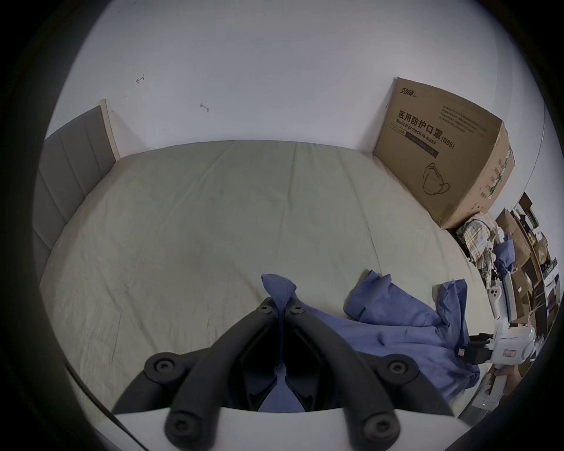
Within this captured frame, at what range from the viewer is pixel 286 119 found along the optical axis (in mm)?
682

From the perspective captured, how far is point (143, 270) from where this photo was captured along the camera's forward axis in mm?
242

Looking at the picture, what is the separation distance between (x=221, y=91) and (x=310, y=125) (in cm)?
45.0

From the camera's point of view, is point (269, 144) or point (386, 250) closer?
point (386, 250)

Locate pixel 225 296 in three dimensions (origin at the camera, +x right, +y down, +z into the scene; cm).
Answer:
(-9.2, 11.3, 24.2)

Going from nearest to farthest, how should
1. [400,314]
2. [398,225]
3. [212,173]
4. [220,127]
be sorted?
[400,314] → [398,225] → [212,173] → [220,127]

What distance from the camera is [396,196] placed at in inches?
20.48

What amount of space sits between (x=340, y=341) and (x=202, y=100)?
0.868m

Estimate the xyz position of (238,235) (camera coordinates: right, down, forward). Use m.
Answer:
(-0.087, 0.020, 0.327)

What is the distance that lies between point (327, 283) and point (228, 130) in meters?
0.766

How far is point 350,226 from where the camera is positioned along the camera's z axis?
1.250ft

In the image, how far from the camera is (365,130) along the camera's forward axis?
0.743 meters

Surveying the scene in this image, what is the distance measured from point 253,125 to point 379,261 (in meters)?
0.745

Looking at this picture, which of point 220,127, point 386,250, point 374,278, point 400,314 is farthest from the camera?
point 220,127

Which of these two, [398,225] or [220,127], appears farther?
[220,127]

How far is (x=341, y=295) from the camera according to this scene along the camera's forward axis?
0.263m

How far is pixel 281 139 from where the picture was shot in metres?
0.758

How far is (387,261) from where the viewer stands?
0.320 m

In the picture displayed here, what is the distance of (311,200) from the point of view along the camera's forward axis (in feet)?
1.408

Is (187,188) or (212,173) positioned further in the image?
(212,173)

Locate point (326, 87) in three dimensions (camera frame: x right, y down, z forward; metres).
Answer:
(0.201, -0.633, 0.569)

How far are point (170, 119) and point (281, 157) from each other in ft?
1.927

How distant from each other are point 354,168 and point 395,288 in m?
0.504
